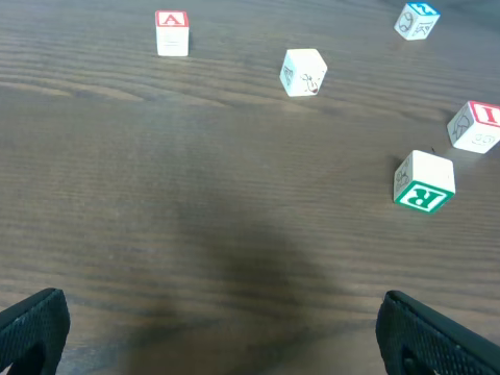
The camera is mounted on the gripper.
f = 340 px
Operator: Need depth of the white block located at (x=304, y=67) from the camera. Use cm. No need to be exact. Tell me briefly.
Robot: The camera sees the white block located at (x=304, y=67) at a depth of 30 cm.
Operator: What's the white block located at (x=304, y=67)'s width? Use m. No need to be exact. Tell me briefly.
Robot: Side to side, the width of the white block located at (x=304, y=67) is about 0.04 m.
